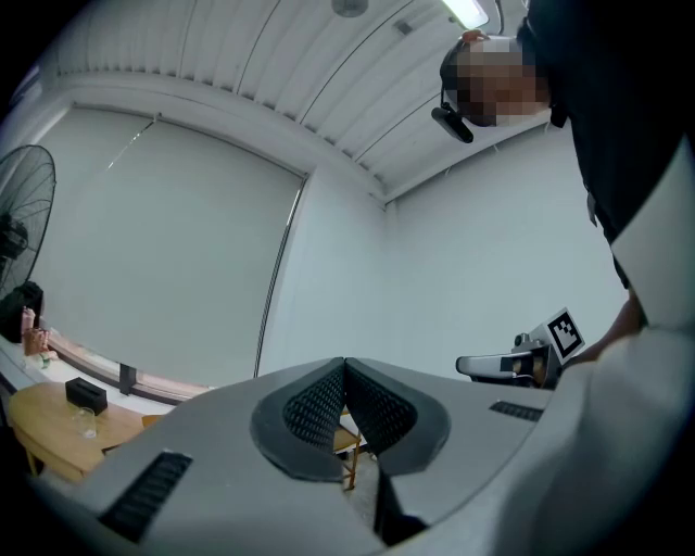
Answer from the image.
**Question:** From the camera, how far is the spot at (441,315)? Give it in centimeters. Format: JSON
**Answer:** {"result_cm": 114.0}

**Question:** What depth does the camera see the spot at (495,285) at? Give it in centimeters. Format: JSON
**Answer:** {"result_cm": 88.1}

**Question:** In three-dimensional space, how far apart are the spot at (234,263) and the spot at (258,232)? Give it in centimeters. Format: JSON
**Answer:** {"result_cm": 29.9}

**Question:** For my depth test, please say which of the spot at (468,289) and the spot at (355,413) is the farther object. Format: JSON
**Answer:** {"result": "spot at (468,289)"}

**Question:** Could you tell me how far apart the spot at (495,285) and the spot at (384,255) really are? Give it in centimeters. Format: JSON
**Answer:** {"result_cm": 107.3}

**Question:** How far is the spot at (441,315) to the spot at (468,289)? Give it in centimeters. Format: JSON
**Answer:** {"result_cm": 28.3}

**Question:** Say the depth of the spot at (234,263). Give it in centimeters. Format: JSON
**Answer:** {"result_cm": 98.4}

